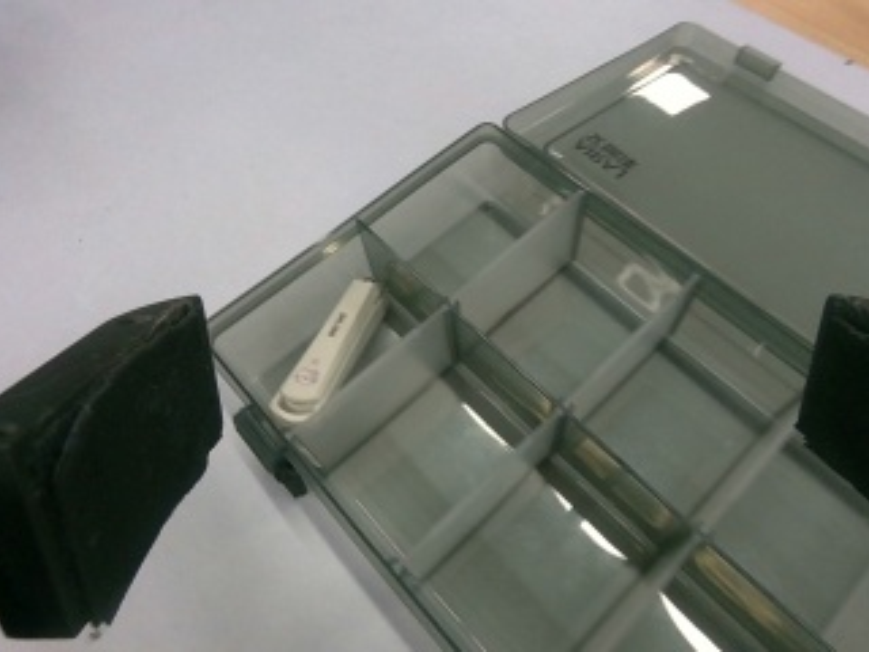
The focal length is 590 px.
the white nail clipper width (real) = 0.6 in.
